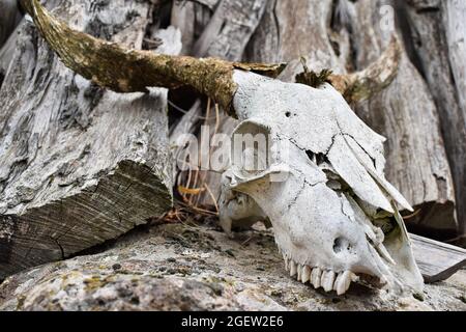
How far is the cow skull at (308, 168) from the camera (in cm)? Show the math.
Edge pixels: (326, 83), (326, 291)
Physical size ≈ 24.9 cm
Apparent size = 291 - 83 = 208 px
Focal length ≈ 850 px
Depth = focal length * physical size / apparent size = 850 * 24.9 / 208 = 101.8 cm
